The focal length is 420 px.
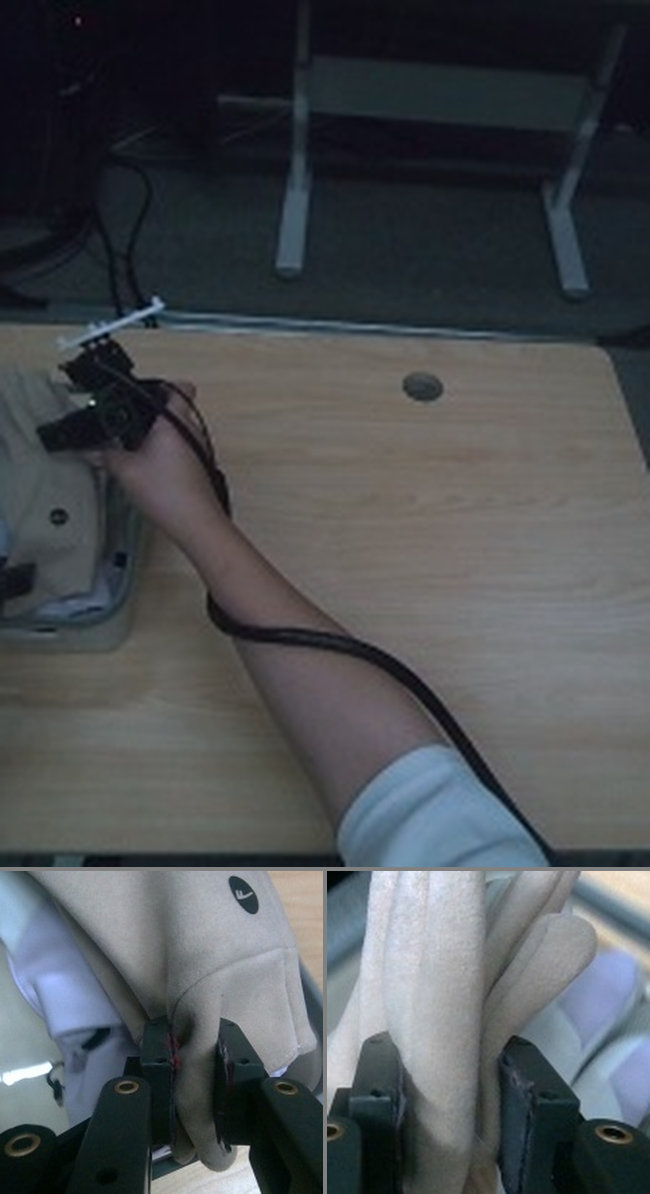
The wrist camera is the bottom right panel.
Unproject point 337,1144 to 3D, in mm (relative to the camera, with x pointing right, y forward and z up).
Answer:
(-24, 64, -18)

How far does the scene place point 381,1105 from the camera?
0.073m

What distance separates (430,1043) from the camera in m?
0.084

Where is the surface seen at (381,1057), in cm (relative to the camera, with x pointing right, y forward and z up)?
(-2.3, 8.9, -0.5)

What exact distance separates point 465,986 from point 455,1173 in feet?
0.127

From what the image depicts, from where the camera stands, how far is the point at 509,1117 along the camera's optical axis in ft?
0.293

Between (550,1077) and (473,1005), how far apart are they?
0.021 m

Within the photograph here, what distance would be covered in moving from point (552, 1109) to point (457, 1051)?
2.1cm

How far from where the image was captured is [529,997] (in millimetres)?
102

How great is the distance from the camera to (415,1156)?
3.36 inches

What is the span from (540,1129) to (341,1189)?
0.123 feet

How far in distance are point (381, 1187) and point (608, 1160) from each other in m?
0.040

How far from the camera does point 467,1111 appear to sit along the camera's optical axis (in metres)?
0.088

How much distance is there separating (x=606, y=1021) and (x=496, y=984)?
0.069m

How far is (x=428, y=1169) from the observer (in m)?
0.085

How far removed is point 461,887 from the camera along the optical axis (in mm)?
86

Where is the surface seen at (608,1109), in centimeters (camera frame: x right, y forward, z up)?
(3.8, 14.7, -2.5)

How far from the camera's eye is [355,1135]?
0.220 ft

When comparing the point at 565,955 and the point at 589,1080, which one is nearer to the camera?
the point at 565,955
